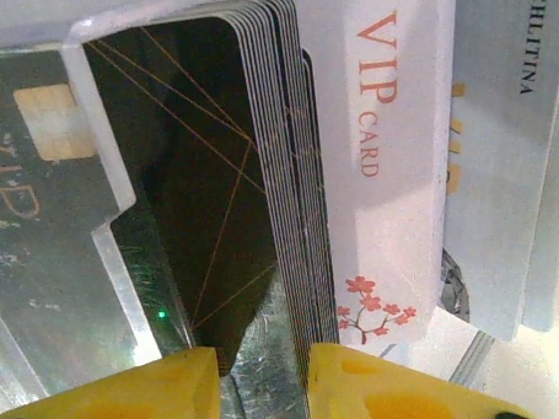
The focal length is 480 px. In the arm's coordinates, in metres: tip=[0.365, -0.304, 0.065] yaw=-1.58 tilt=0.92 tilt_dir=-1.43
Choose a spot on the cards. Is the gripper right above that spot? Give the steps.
Cards: pixel (225, 175)
Going straight down, the gripper lands at: (259, 367)
Error right in the image ≈ -0.011 m
Error up in the image ≈ 0.043 m
Image right, in the arm's axes = (cos(yaw), sin(yaw)) = (cos(-1.58), sin(-1.58)) = (-0.009, -1.000)
Image up, in the arm's axes = (-sin(yaw), cos(yaw)) = (1.000, -0.009)
Move = error right × image right + error up × image up = -0.011 × (-0.009, -1.000) + 0.043 × (1.000, -0.009) = (0.043, 0.011) m
New position = tip + move = (0.365, -0.304) + (0.043, 0.011) = (0.408, -0.293) m
Distance to move = √(0.043² + 0.011²) = 0.044 m
Lined up (within 0.02 m)? 0.044 ≥ 0.02, so no
